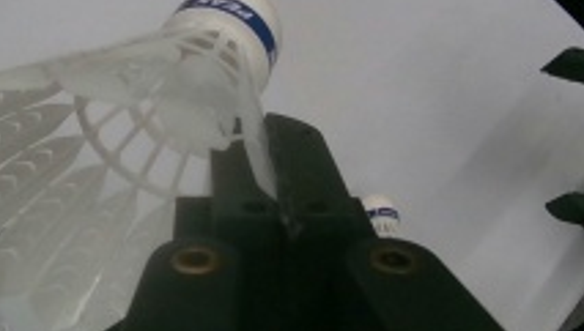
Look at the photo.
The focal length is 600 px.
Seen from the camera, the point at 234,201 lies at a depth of 88 millimeters.
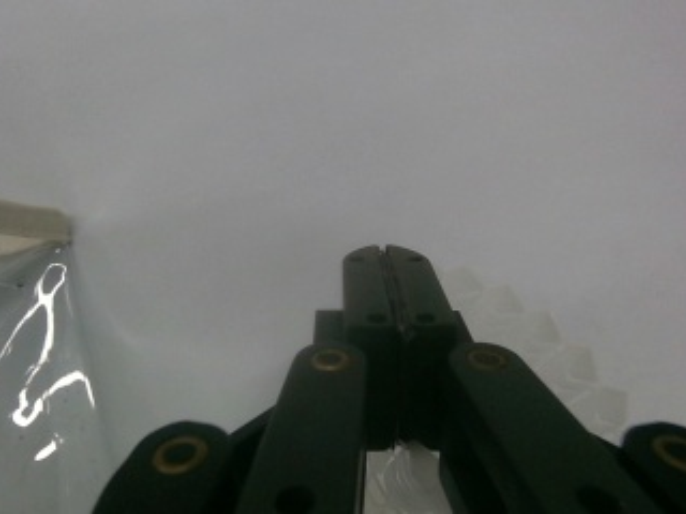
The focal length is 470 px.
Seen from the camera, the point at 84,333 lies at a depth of 153 millimeters.
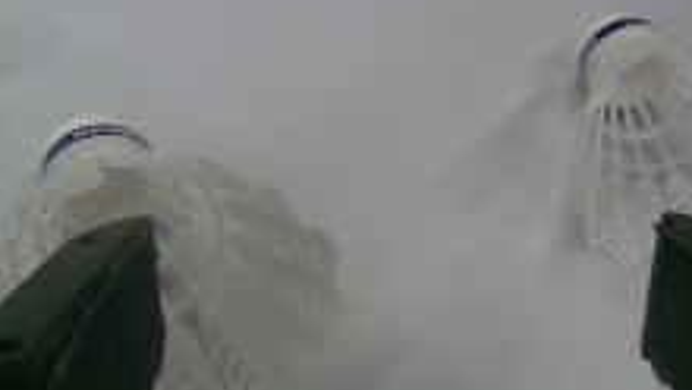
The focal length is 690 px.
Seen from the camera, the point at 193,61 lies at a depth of 208 millimeters.
